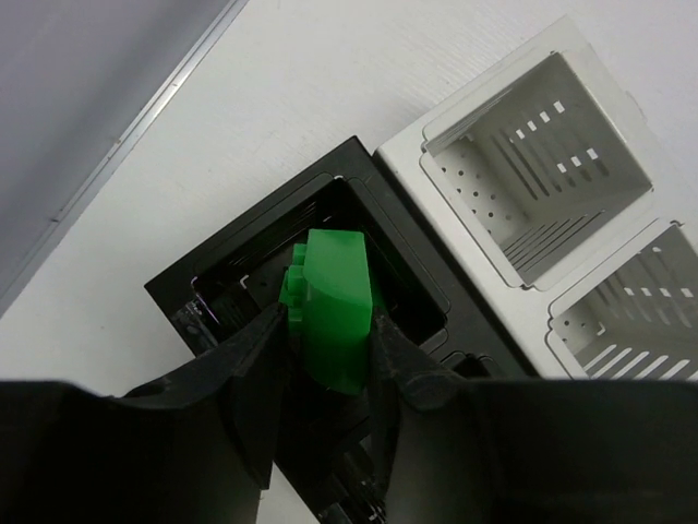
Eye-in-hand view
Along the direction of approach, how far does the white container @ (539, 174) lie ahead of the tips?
Around 120 mm
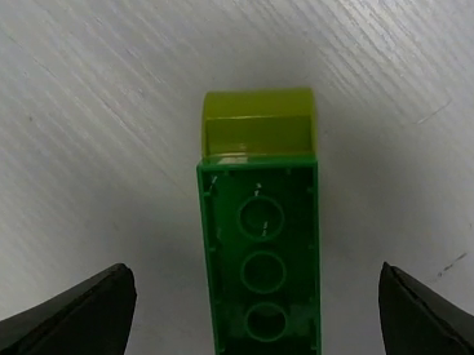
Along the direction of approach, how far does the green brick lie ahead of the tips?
Around 10 mm
